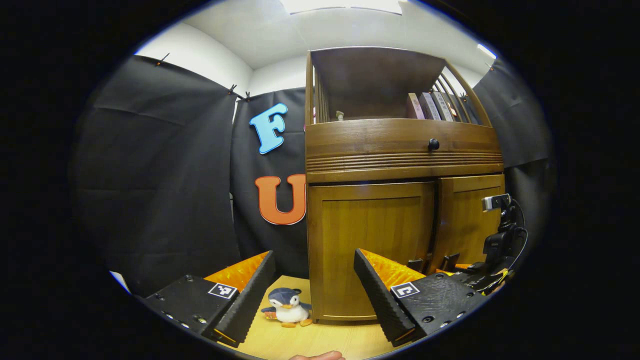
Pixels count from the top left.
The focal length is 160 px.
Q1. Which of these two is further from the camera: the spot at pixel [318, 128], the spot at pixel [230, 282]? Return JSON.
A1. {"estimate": "spot at pixel [318, 128]"}

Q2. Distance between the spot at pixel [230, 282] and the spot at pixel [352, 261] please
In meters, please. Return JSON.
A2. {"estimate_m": 0.277}

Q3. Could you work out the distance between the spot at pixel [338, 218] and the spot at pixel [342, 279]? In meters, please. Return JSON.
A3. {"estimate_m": 0.173}

